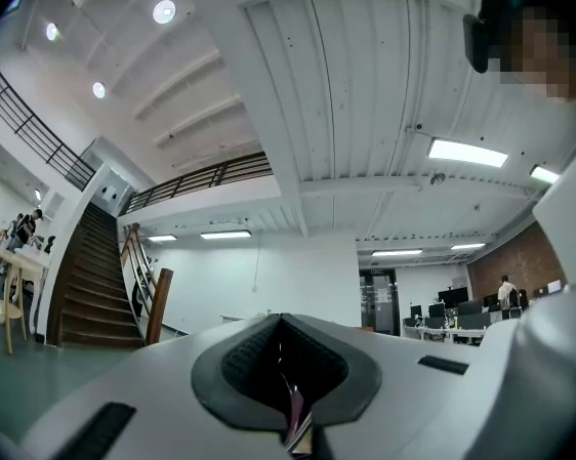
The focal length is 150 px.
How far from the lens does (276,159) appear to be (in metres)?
1.536

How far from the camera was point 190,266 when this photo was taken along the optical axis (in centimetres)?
338.3

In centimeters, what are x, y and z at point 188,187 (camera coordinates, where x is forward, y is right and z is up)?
(315.0, -230.5, 100.8)

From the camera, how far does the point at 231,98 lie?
150.27 inches

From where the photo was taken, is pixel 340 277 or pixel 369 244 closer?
pixel 340 277

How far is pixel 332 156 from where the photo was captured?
5.647 feet

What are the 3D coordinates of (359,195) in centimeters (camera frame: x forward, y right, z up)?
(227.2, 109.5, 54.0)

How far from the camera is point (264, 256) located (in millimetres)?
3131

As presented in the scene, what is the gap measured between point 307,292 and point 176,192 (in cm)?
374.1

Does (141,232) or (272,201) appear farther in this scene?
(141,232)

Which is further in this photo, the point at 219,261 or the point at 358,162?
the point at 219,261

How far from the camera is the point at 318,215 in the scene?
9.318ft

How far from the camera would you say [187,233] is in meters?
3.711

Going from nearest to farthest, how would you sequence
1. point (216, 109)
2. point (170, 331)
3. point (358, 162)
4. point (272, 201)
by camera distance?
point (358, 162) → point (272, 201) → point (170, 331) → point (216, 109)

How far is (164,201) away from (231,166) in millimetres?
1684

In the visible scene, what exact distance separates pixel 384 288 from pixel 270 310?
4201 mm

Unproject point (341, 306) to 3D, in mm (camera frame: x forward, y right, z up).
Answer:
(2413, 933, -1301)

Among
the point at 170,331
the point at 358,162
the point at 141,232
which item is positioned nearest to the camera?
the point at 358,162

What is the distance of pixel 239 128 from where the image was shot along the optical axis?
467.5 centimetres

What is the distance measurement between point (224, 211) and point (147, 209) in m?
2.440

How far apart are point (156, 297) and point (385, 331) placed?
19.805 ft

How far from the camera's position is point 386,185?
71.76 inches

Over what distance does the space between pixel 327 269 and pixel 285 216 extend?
4.153 feet
